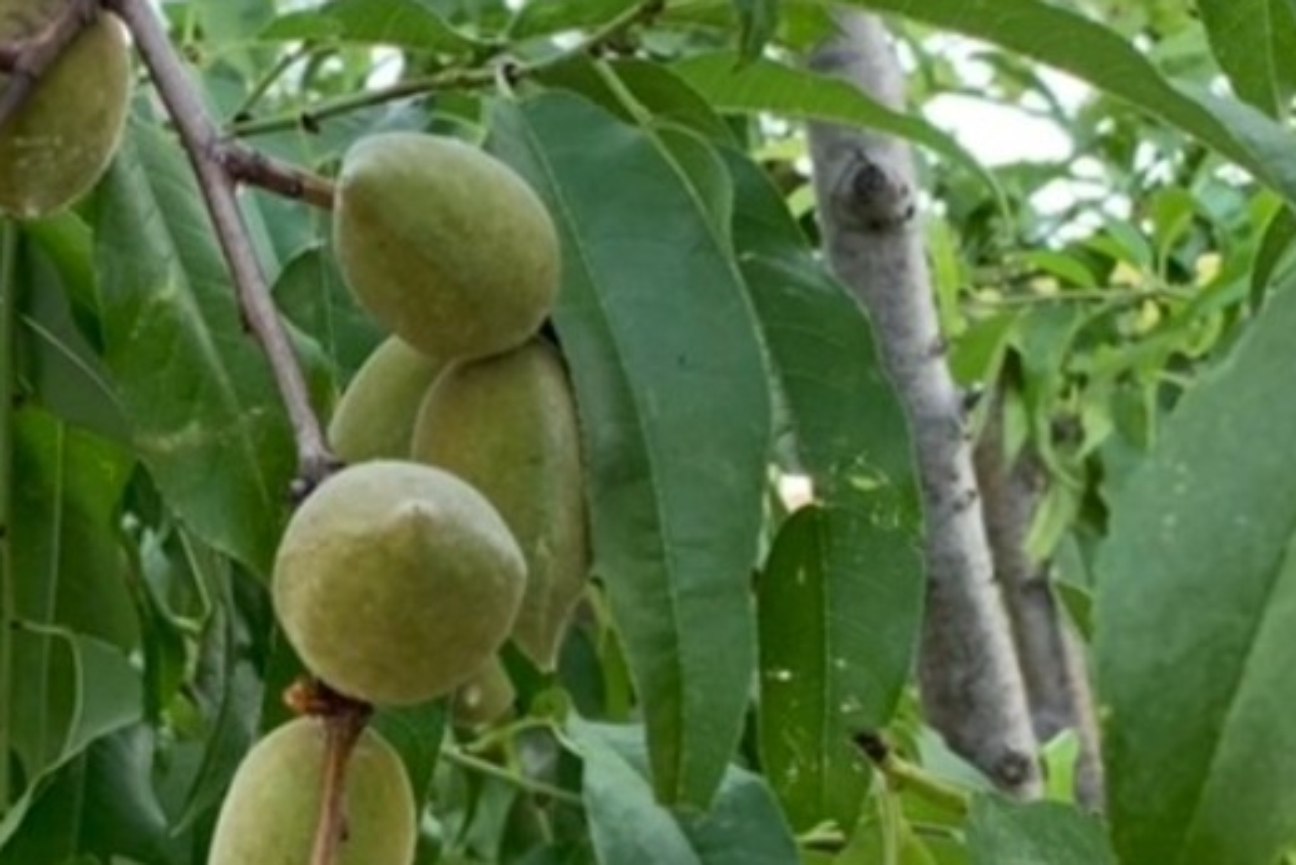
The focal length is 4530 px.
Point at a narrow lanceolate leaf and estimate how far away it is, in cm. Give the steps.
Position in the image: (655, 417)
Edge pixels: (607, 116), (710, 791)
Span in the image = √((710 - 607)² + (791 - 116)²) = 683 px
Actual span ≈ 8.0 cm
Distance = focal length × actual span / span in the image = 4530 × 8.0 / 683 = 53.1 cm
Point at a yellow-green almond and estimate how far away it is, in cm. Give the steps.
Position in the image: (520, 472)
Edge pixels: (485, 359), (555, 668)
Span in the image = √((555 - 485)² + (668 - 359)²) = 317 px
Actual span ≈ 3.7 cm
Distance = focal length × actual span / span in the image = 4530 × 3.7 / 317 = 52.9 cm
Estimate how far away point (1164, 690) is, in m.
0.411
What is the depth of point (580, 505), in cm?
53.0
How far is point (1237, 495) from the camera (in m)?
0.407
